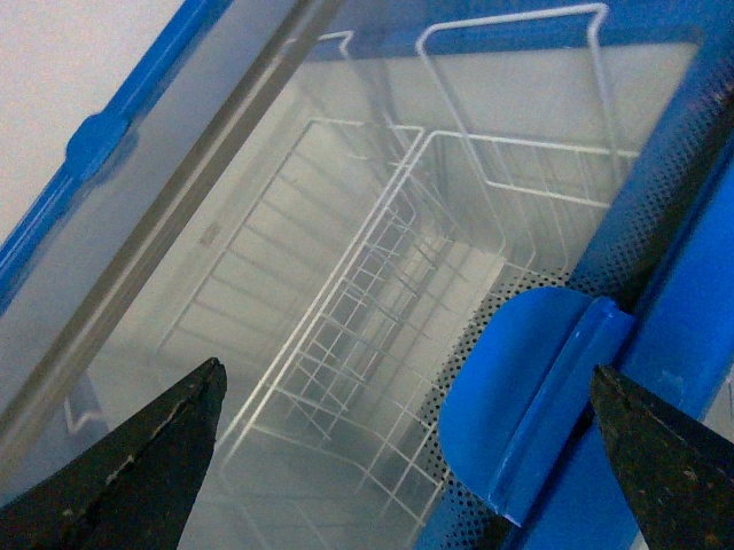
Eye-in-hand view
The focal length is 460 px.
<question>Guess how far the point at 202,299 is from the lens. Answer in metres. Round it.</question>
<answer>0.59 m.</answer>
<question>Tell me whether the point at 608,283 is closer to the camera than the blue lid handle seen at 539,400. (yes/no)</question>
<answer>No.</answer>
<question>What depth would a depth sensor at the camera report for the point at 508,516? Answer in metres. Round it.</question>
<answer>0.13 m.</answer>
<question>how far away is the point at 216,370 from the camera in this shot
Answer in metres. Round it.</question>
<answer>0.09 m.</answer>
